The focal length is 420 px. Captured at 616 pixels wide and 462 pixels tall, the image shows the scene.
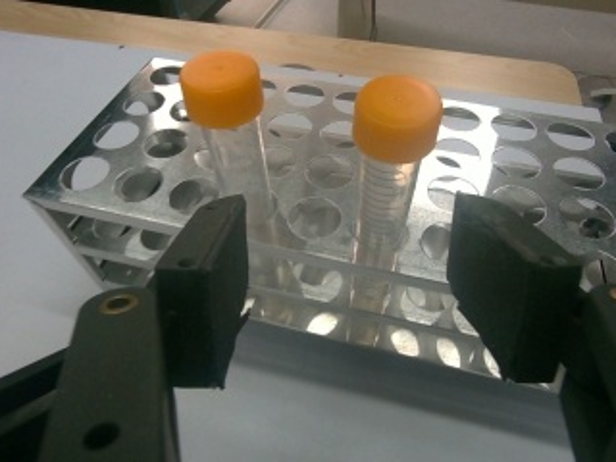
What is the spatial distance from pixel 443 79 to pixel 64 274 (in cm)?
33.0

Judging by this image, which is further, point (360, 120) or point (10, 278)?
point (10, 278)

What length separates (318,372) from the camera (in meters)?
0.186

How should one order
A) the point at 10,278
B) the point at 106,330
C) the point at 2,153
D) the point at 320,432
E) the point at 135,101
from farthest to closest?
the point at 2,153 > the point at 10,278 > the point at 135,101 > the point at 320,432 > the point at 106,330

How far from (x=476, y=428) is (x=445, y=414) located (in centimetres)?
1.3

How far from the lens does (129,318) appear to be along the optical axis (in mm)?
67

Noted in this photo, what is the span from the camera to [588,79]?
5.155ft

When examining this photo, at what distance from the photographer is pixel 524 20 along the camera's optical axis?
6.238 feet

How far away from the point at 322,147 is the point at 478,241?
3.67 inches

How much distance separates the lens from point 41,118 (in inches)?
12.31

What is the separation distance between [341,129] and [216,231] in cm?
10.5

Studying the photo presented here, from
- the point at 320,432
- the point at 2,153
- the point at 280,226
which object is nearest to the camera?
the point at 280,226

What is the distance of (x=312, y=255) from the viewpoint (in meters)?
0.141

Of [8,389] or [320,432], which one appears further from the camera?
[320,432]

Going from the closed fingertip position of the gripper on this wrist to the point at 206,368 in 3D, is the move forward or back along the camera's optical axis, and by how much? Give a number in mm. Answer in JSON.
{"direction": "back", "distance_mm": 34}

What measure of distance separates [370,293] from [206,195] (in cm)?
7.2

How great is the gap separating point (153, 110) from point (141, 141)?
28 millimetres

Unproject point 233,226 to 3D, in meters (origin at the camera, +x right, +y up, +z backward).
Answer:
(-0.016, 0.001, -0.092)

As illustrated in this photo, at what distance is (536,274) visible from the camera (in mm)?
70

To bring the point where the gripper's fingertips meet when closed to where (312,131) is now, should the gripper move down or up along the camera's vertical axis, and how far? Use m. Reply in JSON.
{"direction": "up", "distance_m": 0.048}

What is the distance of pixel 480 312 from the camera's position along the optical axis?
0.289 ft

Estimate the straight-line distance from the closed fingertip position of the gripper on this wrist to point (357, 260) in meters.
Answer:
0.026

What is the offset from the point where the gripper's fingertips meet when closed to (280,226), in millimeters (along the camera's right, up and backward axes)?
(-21, 8, -33)

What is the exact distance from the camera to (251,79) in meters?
0.105

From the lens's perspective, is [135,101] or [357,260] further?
[135,101]

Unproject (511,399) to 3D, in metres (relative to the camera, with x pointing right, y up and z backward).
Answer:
(0.087, -0.072, -0.176)

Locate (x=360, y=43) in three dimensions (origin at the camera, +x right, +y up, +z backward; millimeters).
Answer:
(53, 188, -416)
